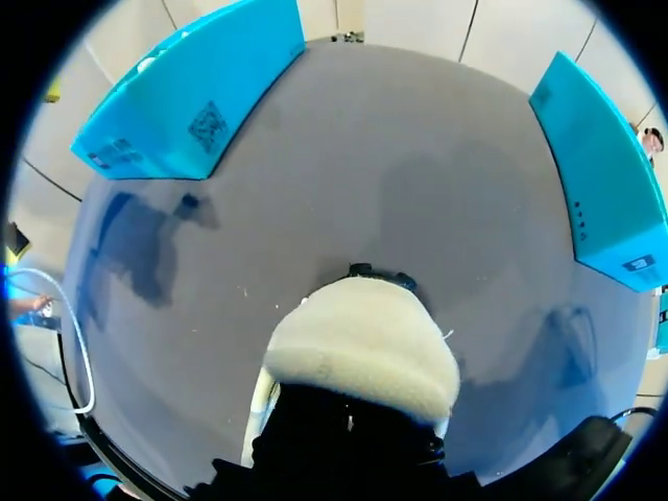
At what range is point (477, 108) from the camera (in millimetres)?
199

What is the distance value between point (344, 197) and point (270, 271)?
8.1 centimetres

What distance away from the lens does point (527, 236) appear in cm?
15.7

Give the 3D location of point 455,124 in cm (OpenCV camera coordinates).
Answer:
(11.7, -14.5, 19.0)

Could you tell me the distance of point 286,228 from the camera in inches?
6.54

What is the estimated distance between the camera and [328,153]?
0.598 ft

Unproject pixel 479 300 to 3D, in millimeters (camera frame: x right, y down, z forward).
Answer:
(101, 34, 147)

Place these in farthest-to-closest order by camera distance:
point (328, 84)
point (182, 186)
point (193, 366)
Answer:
1. point (328, 84)
2. point (182, 186)
3. point (193, 366)

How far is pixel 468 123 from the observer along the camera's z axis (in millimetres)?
191

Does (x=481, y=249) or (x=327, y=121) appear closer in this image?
(x=481, y=249)

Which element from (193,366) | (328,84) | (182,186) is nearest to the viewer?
(193,366)

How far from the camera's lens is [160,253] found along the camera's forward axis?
0.548 feet

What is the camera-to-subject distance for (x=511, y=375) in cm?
12.9

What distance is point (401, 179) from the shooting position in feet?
0.57

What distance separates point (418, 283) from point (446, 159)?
0.397 ft

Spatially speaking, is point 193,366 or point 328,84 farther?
point 328,84

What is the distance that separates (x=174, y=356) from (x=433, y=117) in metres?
0.36

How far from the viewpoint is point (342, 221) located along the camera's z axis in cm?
16.6

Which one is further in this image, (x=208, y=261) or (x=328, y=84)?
(x=328, y=84)

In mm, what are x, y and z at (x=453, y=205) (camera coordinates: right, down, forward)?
(87, -43, 166)

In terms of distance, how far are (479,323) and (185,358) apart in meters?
0.25

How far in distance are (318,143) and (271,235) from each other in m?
0.10

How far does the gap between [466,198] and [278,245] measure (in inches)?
6.36
